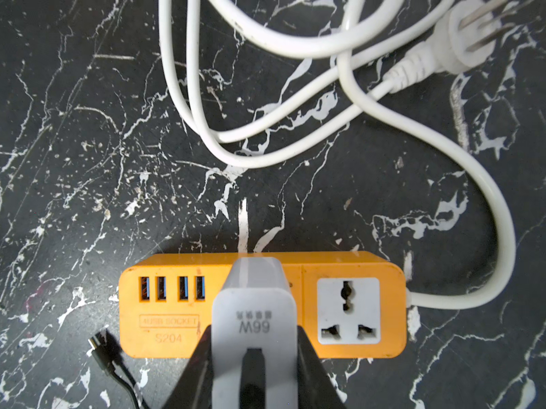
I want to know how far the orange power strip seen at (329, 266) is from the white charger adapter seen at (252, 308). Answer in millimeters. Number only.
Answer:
64
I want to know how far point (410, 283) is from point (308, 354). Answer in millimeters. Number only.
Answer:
116
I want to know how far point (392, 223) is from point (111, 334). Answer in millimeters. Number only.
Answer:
205
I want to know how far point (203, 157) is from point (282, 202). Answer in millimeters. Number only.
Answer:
60
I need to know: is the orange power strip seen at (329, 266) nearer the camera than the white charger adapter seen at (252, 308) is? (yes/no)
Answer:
No.
